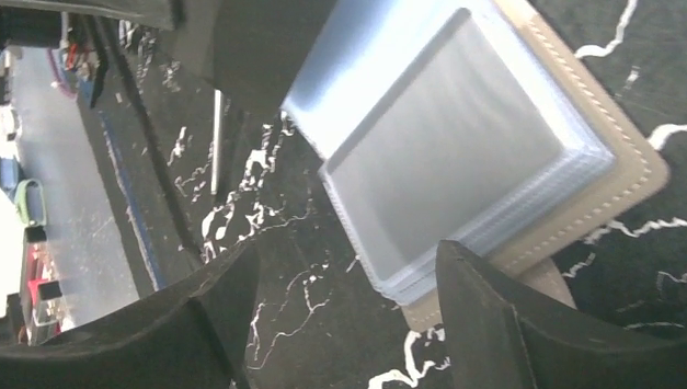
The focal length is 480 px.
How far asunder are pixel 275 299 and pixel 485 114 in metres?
0.171

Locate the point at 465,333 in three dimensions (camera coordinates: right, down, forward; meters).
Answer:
(0.030, 0.034, 0.115)

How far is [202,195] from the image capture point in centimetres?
32.1

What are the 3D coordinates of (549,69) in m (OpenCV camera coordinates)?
(0.058, -0.035, 0.131)

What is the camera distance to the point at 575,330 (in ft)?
0.241

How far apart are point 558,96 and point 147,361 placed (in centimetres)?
11.3

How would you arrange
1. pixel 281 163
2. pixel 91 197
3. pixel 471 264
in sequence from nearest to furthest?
pixel 471 264
pixel 281 163
pixel 91 197

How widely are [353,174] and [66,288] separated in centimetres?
72.8

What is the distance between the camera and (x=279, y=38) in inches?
6.58

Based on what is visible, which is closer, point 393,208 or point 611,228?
point 611,228

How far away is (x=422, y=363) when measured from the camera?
0.613 feet

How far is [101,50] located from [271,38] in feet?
1.173

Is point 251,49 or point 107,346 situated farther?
point 251,49

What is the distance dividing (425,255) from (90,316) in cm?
60.8

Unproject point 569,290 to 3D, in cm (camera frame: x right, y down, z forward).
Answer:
(6.7, 2.8, 13.8)

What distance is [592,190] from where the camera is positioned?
0.123 m

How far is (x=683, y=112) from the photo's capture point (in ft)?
0.366

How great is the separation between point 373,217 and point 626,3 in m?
0.102

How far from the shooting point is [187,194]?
340 mm

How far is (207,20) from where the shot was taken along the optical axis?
165 mm

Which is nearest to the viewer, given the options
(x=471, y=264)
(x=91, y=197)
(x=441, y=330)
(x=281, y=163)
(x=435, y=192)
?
(x=471, y=264)

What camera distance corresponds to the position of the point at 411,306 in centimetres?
17.9

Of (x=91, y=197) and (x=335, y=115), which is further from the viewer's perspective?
(x=91, y=197)
